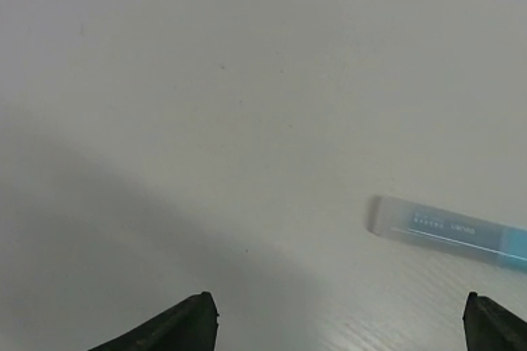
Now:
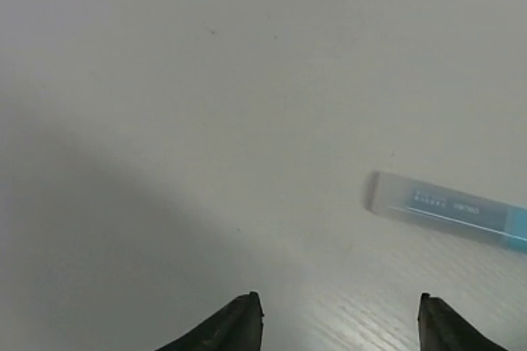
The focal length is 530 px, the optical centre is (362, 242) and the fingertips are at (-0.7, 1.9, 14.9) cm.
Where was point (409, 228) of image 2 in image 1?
[409, 249]
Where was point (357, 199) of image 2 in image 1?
[360, 221]
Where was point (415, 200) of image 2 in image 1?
[415, 222]
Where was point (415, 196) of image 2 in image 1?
[415, 218]
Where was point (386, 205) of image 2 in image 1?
[387, 227]
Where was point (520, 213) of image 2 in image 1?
[515, 233]
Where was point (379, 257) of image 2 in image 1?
[381, 275]
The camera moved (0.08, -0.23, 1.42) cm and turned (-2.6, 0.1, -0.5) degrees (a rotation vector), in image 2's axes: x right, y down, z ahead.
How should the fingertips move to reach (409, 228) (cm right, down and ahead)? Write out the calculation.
Same point in image 1: (409, 249)
Lens distortion: small
Corrected for the turn = (409, 249) rotated by (2.6, -0.1, 0.5) degrees = (408, 225)
Parallax in y = 225 - 228 = -3 px, too small to triangulate
Depth by eye ~ 29.1 cm
Right of the camera = (x - centre x) * depth / focal length = (409 - 362) * 29.1 / 530 = 2.6 cm
Down from the camera = (y - centre y) * depth / focal length = (228 - 242) * 29.1 / 530 = -0.8 cm
From the fingertips = (right, down, depth) - fingertips = (2.6, -0.8, 29.1) - (-0.7, 1.9, 14.9) = (3.3, -2.7, 14.2) cm
Between the fingers? no
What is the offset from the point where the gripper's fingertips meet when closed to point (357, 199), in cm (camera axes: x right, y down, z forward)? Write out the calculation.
Same point in image 1: (360, 221)
Lens distortion: small
Corrected for the turn = (360, 221) rotated by (2.6, -0.1, 0.5) degrees = (359, 197)
Parallax in x = 359 - 357 = 2 px, too small to triangulate
Depth by eye ~ 28.7 cm
Right of the camera = (x - centre x) * depth / focal length = (357 - 362) * 28.7 / 530 = -0.3 cm
Down from the camera = (y - centre y) * depth / focal length = (199 - 242) * 28.7 / 530 = -2.3 cm
From the fingertips = (right, down, depth) - fingertips = (-0.3, -2.3, 28.7) - (-0.7, 1.9, 14.9) = (0.4, -4.2, 13.8) cm
Between the fingers? no
